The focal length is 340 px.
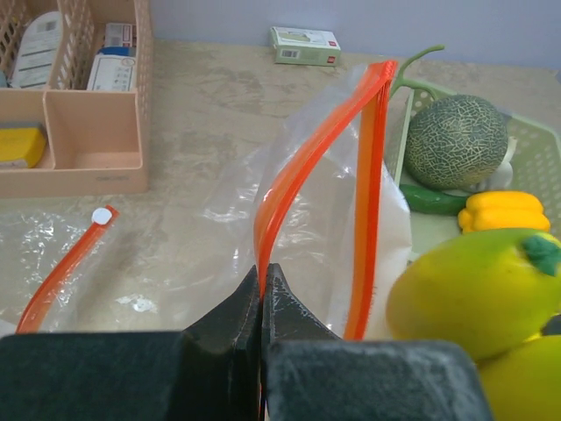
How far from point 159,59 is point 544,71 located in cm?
78.9

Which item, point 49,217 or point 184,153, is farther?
point 184,153

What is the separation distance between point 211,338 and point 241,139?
405 mm

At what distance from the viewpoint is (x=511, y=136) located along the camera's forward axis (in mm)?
474

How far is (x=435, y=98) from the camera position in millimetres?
446

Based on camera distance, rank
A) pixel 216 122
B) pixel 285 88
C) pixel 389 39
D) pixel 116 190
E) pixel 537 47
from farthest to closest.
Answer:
pixel 537 47 → pixel 389 39 → pixel 285 88 → pixel 216 122 → pixel 116 190

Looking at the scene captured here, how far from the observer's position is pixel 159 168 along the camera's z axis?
1.334ft

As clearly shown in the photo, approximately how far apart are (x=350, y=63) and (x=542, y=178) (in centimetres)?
35.6

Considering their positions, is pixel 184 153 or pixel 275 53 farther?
pixel 275 53

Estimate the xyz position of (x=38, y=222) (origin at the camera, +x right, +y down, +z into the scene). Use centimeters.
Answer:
(-23.4, 0.8, 32.0)

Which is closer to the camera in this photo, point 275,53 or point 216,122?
point 216,122

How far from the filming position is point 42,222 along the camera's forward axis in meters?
0.320

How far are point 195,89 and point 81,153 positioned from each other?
18.6cm

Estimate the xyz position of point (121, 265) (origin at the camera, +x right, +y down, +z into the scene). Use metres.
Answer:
(-0.161, 0.051, 0.334)

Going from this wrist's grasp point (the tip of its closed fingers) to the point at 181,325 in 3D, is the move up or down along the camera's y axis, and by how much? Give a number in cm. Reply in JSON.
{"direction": "down", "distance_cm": 7.9}

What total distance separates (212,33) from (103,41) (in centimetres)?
16.8

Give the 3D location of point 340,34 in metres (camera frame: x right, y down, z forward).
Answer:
(0.100, -0.320, 0.606)

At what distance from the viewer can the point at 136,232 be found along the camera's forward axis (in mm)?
356

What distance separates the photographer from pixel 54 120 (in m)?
0.335

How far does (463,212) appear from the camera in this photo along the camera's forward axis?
0.415 meters

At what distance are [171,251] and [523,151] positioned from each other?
49.4 cm

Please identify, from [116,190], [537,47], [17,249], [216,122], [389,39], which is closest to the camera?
[17,249]

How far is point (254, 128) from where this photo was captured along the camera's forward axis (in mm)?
473

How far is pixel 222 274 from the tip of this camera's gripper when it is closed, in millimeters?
211

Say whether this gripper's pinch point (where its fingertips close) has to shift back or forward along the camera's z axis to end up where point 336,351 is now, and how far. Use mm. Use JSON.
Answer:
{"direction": "back", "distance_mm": 115}

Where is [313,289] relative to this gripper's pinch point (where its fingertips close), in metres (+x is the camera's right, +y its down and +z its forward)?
(0.037, 0.054, 0.203)

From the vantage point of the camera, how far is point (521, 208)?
1.248 ft
